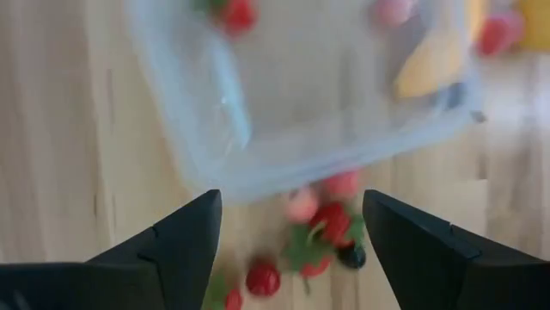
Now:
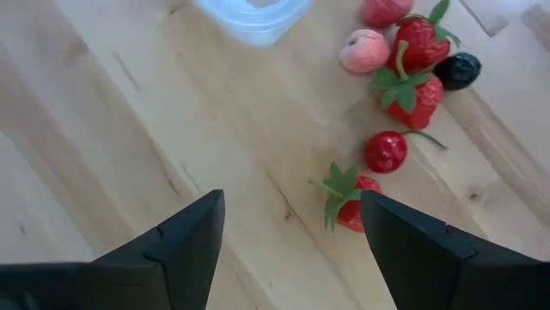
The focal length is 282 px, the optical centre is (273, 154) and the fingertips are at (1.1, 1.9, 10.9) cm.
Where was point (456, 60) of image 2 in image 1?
[353, 252]
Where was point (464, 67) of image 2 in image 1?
[355, 259]
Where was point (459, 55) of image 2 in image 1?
[356, 250]
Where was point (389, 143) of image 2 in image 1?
[269, 276]
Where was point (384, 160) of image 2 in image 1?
[259, 286]
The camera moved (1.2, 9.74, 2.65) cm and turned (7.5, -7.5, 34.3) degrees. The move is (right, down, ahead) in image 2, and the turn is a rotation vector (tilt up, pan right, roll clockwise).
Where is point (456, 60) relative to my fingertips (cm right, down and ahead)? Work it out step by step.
In image 1: (353, 252)
Lens distortion: small
Corrected for the turn = (353, 252) rotated by (-7.5, 7.5, -34.3) degrees = (455, 219)
Parallax in y = 219 − 60 = 159 px
Pixels from centre = 219 − 154 = 65 px
Depth = (focal length × move down − pixels from centre × move ahead) / parallax = (282 × 9.74 − 65 × 2.65) / 159 = (2746.68 − 172.25) / 159 = 2574.43 / 159 = 16.2 cm
Right of the camera ≈ 10.7 cm
Down from the camera ≈ -5.5 cm
Offset = (right, down, depth) − fingertips = (10.7, -5.5, 16.2) − (1.1, 1.9, 10.9) = (9.6, -7.4, 5.3) cm
Between the fingers? no
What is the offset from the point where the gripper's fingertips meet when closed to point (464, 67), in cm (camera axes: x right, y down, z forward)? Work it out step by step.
In image 1: (355, 259)
Lens distortion: small
Corrected for the turn = (355, 259) rotated by (-7.5, 7.5, -34.3) degrees = (462, 224)
Parallax in y = 224 − 67 = 157 px
Pixels from centre = 224 − 154 = 70 px
Depth = (focal length × move down − pixels from centre × move ahead) / parallax = (282 × 9.74 − 70 × 2.65) / 157 = (2746.68 − 185.5) / 157 = 2561.18 / 157 = 16.3 cm
Right of the camera ≈ 11.2 cm
Down from the camera ≈ -5.1 cm
Offset = (right, down, depth) − fingertips = (11.2, -5.1, 16.3) − (1.1, 1.9, 10.9) = (10.1, -7.0, 5.4) cm
Between the fingers? no
